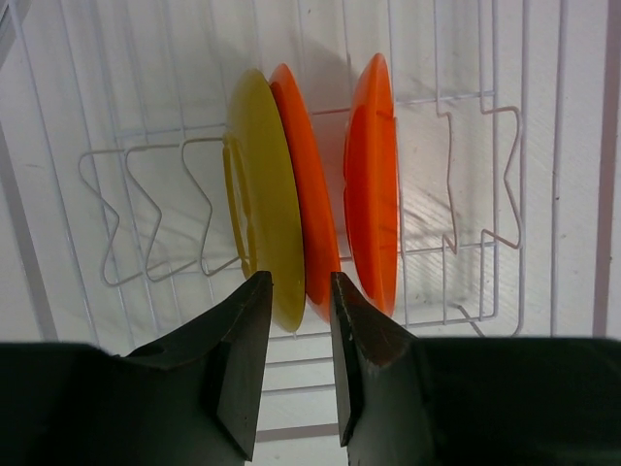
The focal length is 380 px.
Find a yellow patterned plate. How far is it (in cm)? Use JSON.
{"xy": [262, 193], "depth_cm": 16.4}
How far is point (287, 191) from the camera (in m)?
0.157
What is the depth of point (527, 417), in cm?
3.0
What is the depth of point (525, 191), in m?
0.296
